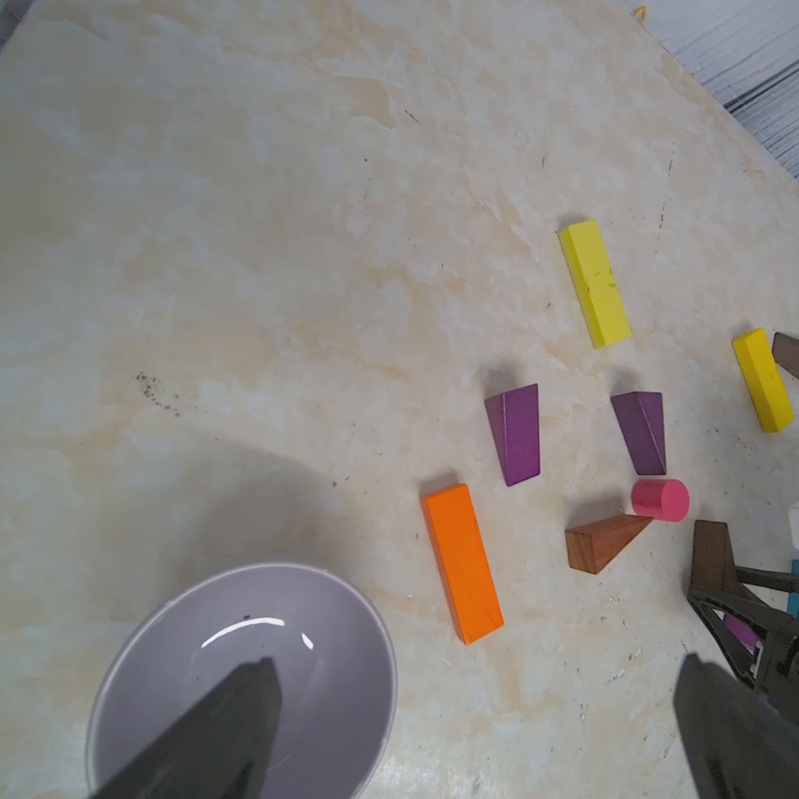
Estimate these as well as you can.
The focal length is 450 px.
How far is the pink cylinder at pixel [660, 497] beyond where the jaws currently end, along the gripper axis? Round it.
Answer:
0.21 m.
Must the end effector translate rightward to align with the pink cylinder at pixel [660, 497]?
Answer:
Yes.
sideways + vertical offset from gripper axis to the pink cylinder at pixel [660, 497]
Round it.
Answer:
Right 0.14 m, down 0.11 m.
